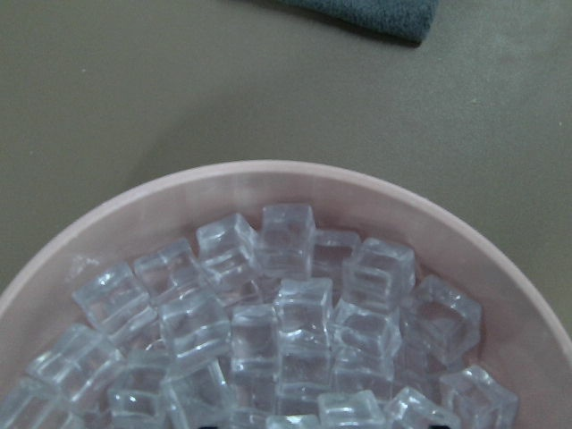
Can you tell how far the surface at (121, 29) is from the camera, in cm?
Estimated at 22.3cm.
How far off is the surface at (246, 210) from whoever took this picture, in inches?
Approximately 6.9in.
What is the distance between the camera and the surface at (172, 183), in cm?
The camera is 16.0cm from the surface at (172, 183).
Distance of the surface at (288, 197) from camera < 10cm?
No
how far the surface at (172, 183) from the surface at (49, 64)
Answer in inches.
Somewhere around 5.0in.
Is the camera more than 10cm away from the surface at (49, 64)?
Yes
